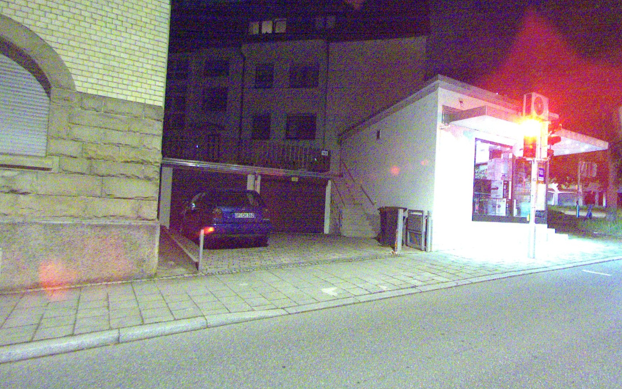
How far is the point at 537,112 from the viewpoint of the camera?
10.2 metres

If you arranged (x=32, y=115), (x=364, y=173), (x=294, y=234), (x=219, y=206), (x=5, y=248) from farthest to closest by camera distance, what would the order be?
1. (x=364, y=173)
2. (x=294, y=234)
3. (x=219, y=206)
4. (x=32, y=115)
5. (x=5, y=248)

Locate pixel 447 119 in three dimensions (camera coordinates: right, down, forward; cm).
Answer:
(352, -185, 897)

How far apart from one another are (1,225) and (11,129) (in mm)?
1284

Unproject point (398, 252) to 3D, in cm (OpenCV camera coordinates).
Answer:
(204, 129, 812)

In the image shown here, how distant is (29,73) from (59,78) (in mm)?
460

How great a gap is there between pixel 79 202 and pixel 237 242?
4311 millimetres

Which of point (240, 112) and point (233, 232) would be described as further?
point (240, 112)

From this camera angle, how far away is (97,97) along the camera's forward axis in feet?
17.3

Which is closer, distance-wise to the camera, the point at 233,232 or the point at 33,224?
the point at 33,224

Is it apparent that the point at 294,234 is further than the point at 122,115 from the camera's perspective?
Yes

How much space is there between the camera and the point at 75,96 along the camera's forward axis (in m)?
5.15

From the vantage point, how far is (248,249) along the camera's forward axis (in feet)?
26.8

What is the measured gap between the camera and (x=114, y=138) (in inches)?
213

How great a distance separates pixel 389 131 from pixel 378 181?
1.69 meters

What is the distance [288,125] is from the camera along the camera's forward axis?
1980 centimetres

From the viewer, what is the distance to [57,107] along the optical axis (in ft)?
16.5

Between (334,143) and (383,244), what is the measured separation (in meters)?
8.89

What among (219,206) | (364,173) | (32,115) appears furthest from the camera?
(364,173)

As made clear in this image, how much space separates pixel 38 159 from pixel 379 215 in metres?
7.68

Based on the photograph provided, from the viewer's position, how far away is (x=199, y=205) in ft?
27.4

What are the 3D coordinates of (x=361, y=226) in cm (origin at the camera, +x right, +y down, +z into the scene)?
(181, 110, 1255)

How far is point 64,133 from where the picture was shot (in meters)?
5.10
